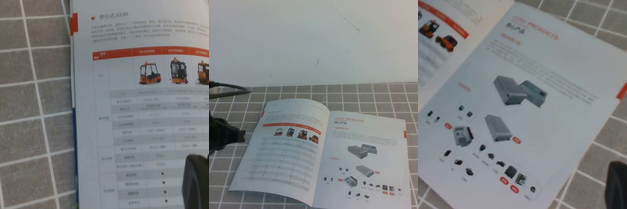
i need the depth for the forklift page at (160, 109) Approximately 0.293 metres
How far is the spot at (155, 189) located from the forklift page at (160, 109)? Approximately 0.086 metres
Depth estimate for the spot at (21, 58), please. Approximately 0.321 metres
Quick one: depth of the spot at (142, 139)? Approximately 0.281 metres
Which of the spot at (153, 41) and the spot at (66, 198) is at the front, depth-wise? The spot at (66, 198)
